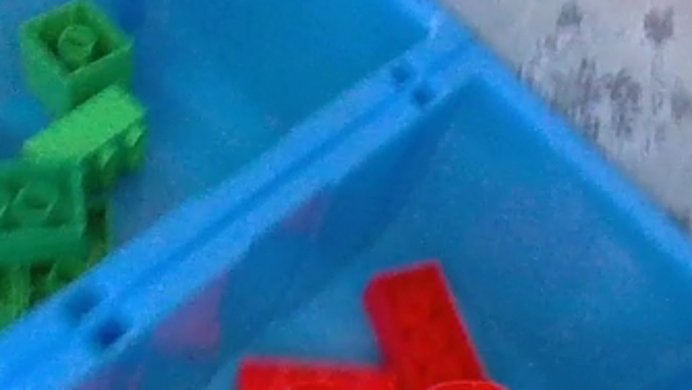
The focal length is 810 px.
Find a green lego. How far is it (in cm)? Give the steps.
Position in the image: (77, 52)
Edge pixels: (25, 75), (125, 34)
Size in the image = √((125 − 25)² + (75 − 34)²) = 108 px
Actual size ≈ 4.5 cm
Depth = focal length × actual size / size in the image = 810 × 4.5 / 108 = 33.8 cm
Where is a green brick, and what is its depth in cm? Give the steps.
Position in the image: (100, 135)
Edge pixels: (70, 112), (116, 178)
Size in the image = √((116 − 70)² + (178 − 112)²) = 80 px
Actual size ≈ 3.1 cm
Depth = focal length × actual size / size in the image = 810 × 3.1 / 80 = 31.4 cm
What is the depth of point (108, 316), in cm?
21.3
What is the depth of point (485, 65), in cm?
29.3
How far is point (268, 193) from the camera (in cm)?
24.4
